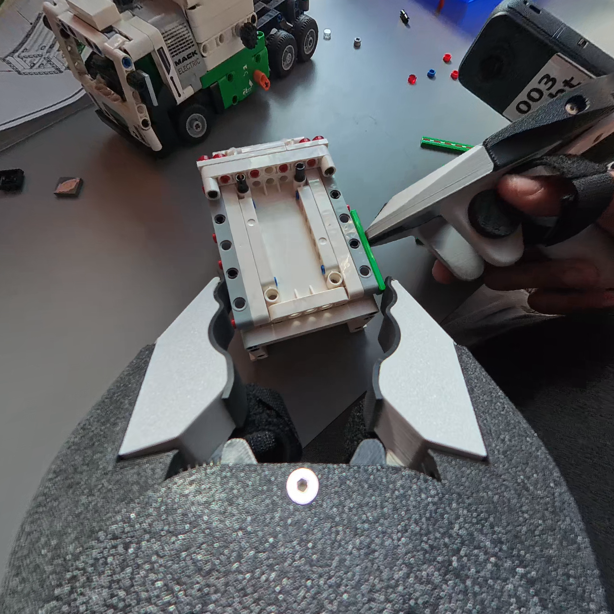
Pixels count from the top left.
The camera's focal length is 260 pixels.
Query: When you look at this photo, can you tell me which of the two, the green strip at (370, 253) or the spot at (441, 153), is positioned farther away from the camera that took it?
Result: The more distant is the spot at (441, 153).
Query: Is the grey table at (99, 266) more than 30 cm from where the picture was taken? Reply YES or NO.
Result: NO.
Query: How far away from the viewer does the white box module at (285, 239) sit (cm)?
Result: Close to 13.8 cm.
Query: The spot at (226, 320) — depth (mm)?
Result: Estimated at 109 mm.
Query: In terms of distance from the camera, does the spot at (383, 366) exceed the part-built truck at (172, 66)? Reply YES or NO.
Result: NO.
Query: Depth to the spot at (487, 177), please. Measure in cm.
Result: That's 12.3 cm.
